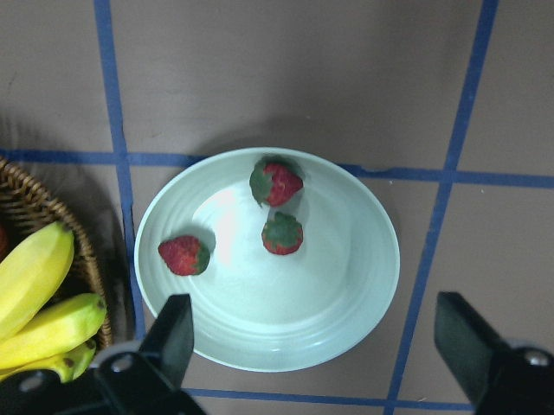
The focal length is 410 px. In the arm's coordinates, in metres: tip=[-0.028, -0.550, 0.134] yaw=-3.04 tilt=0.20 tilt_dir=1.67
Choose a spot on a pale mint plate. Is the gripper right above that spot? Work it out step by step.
Pale mint plate: pixel (272, 313)
Spot straight below the gripper: (303, 185)
Error right in the image ≈ -0.027 m
Error up in the image ≈ -0.118 m
Image right, in the arm's axes = (cos(yaw), sin(yaw)) = (cos(-3.04), sin(-3.04)) = (-0.995, -0.101)
Image up, in the arm's axes = (-sin(yaw), cos(yaw)) = (0.101, -0.995)
Move = error right × image right + error up × image up = -0.027 × (-0.995, -0.101) + (-0.118) × (0.101, -0.995) = (0.015, 0.120) m
New position = tip + move = (-0.028, -0.550) + (0.015, 0.120) = (-0.013, -0.430) m
Length of the move = √(0.015² + 0.120²) = 0.121 m
Lined up (within 0.02 m)? 0.121 ≥ 0.02, so no
